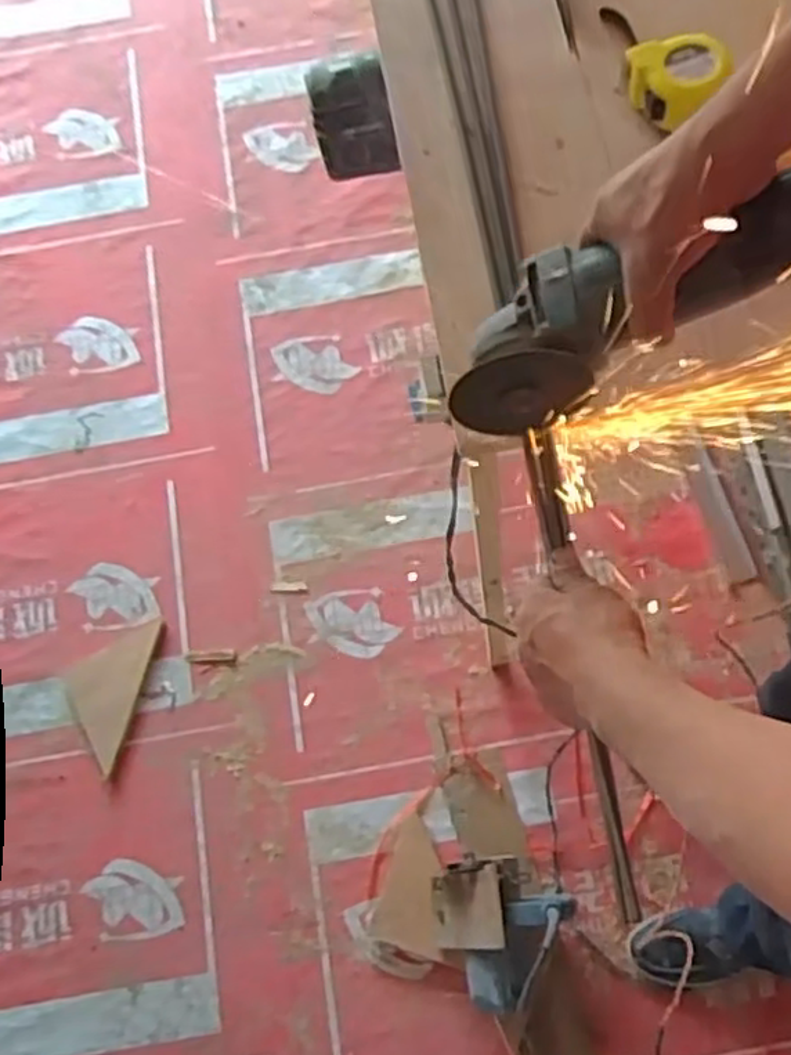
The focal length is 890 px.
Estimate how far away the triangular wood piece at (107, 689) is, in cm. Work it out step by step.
Endpoints: (159, 618), (104, 780)
True size ≈ 27.0 cm
Apparent size = √((159 - 104)² + (780 - 618)²) = 171 px
Distance = focal length × true size / apparent size = 890 × 27.0 / 171 = 140.5 cm
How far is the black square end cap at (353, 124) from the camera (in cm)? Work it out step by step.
Endpoints: (339, 57), (363, 178)
True size ≈ 11.7 cm
Apparent size = √((363 - 339)² + (178 - 57)²) = 123 px
Distance = focal length × true size / apparent size = 890 × 11.7 / 123 = 84.7 cm
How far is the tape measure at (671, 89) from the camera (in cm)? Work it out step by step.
Endpoints: (624, 68), (732, 68)
True size ≈ 8.4 cm
Apparent size = 732 - 624 = 108 px
Distance = focal length × true size / apparent size = 890 × 8.4 / 108 = 69.2 cm
